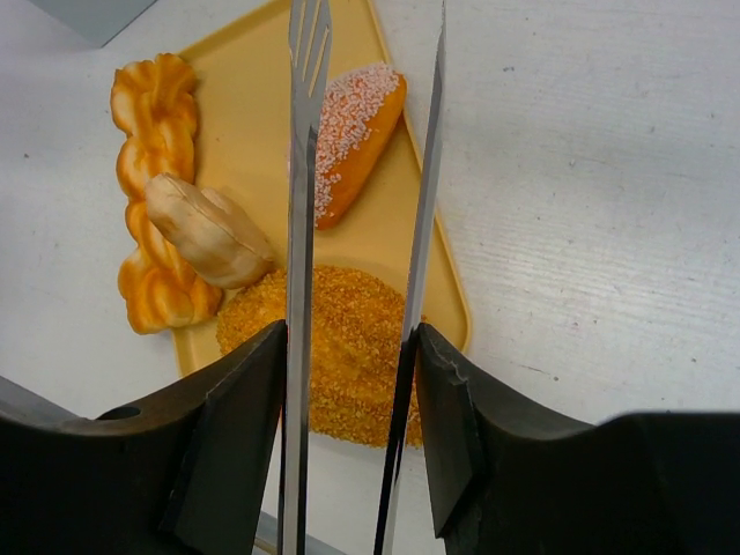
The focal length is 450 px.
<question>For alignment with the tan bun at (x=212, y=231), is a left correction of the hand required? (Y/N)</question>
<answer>Y</answer>
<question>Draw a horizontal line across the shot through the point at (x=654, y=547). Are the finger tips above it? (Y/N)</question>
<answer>Y</answer>
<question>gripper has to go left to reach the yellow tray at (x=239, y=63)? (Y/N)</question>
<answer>Y</answer>
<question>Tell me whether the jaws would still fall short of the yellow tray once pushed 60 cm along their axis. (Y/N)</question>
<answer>N</answer>
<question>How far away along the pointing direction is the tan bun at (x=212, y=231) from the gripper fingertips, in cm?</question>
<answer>approximately 9.7 cm</answer>
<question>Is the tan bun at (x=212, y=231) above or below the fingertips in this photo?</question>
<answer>above</answer>
